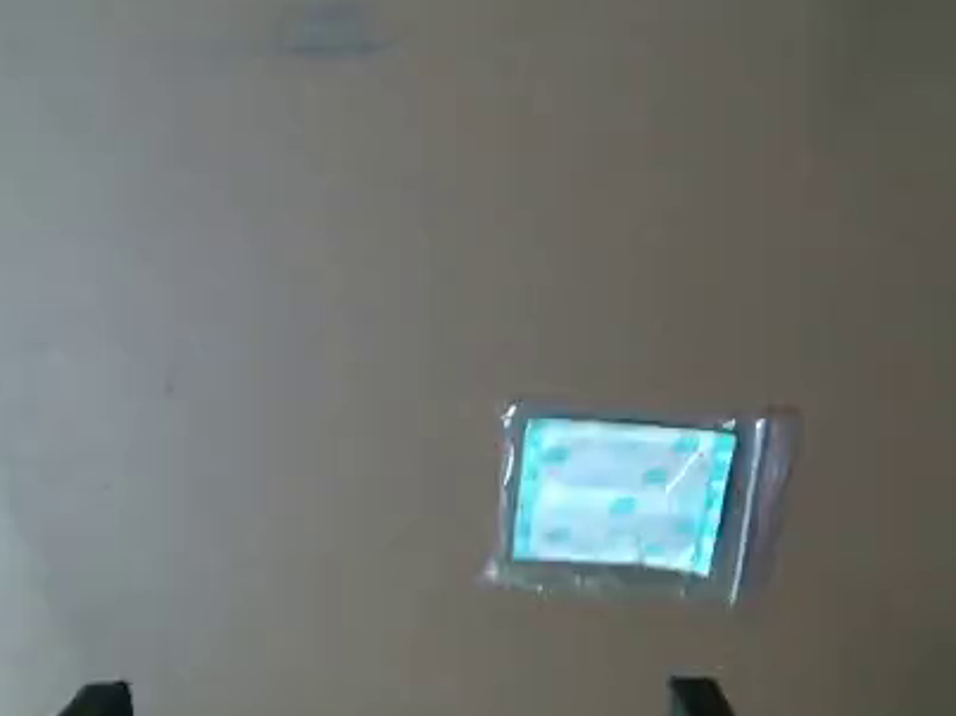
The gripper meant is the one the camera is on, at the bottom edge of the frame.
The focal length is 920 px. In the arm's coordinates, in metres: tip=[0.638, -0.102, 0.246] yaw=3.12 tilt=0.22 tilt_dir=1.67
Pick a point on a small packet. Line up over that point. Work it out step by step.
Small packet: pixel (612, 503)
Going straight down, the gripper lands at: (423, 313)
Offset right in the picture ≈ 0.081 m
Offset up in the picture ≈ -0.089 m
Picture right, in the arm's axes = (cos(yaw), sin(yaw)) = (cos(3.12), sin(3.12)) = (-1.000, 0.022)
Picture up, in the arm's axes = (-sin(yaw), cos(yaw)) = (-0.022, -1.000)
Move = offset right × picture right + offset up × picture up = 0.081 × (-1.000, 0.022) + (-0.089) × (-0.022, -1.000) = (-0.079, 0.091) m
Goal = tip + move = (0.638, -0.102) + (-0.079, 0.091) = (0.559, -0.011) m
Length of the move = √((-0.079)² + 0.091²) = 0.121 m
Lined up to begin with (within 0.02 m)? 0.121 ≥ 0.02, so no
